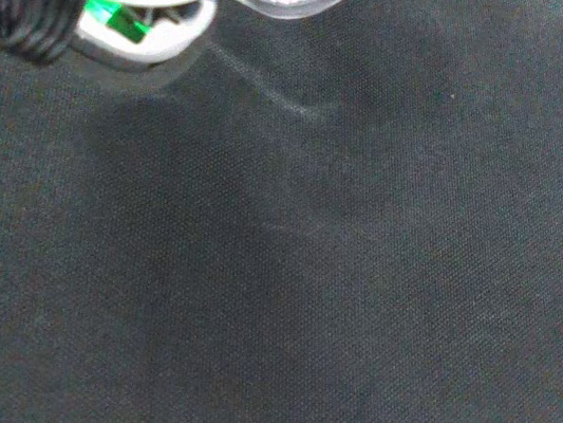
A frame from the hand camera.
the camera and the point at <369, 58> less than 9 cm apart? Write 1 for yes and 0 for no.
0
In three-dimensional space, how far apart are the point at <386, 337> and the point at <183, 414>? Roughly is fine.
Just about 5 cm.
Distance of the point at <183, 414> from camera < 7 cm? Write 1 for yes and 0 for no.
0
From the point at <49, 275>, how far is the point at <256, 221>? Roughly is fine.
~4 cm
